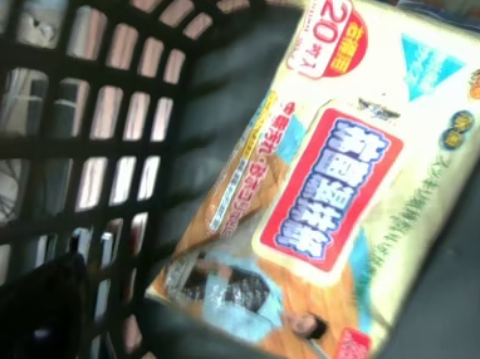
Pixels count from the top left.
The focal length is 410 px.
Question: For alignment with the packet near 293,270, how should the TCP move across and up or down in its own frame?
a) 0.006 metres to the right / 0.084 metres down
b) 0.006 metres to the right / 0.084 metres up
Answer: a) 0.006 metres to the right / 0.084 metres down

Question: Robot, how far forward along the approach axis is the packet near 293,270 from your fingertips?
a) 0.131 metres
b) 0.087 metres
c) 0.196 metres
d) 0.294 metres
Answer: b) 0.087 metres

